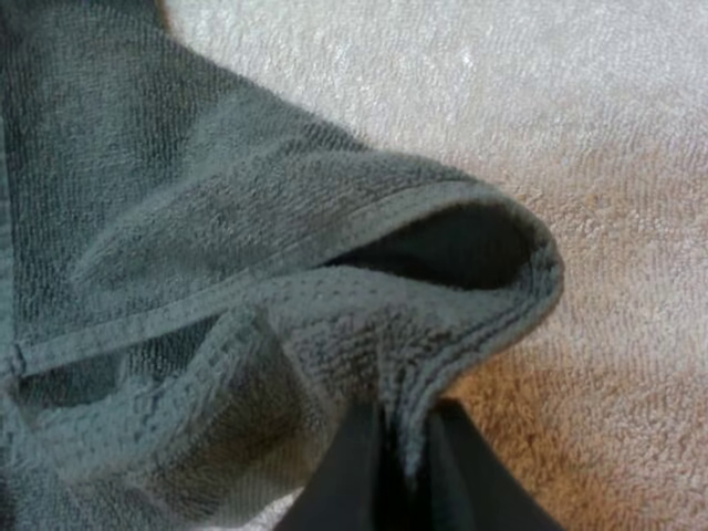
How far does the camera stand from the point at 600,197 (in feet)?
0.776

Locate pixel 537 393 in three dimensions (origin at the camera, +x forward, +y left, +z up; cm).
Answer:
(23.1, -6.0, -4.0)

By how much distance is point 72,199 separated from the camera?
0.633 feet

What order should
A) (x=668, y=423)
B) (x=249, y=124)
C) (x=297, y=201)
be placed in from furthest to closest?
(x=668, y=423) > (x=249, y=124) > (x=297, y=201)

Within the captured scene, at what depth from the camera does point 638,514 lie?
22.5cm

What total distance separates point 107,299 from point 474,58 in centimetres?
15.2

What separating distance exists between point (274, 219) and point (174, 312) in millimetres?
38

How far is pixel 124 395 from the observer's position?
0.531 feet

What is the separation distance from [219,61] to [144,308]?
11.4cm

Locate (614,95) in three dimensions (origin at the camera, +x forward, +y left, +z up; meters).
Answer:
(0.240, -0.089, 0.064)

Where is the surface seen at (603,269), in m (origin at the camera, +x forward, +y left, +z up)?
(0.234, -0.083, 0.002)

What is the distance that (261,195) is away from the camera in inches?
6.17

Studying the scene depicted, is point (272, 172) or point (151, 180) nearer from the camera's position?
point (272, 172)

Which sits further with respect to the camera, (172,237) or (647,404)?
(647,404)

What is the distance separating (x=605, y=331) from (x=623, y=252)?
28mm

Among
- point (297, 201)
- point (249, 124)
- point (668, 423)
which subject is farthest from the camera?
point (668, 423)

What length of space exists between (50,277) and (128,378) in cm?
4.3

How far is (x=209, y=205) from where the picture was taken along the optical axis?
0.164m

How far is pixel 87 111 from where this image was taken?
0.198 m

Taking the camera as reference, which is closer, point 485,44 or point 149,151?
point 149,151

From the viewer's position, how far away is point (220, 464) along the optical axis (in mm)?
146

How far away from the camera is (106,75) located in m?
0.199

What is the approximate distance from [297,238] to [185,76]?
0.257ft
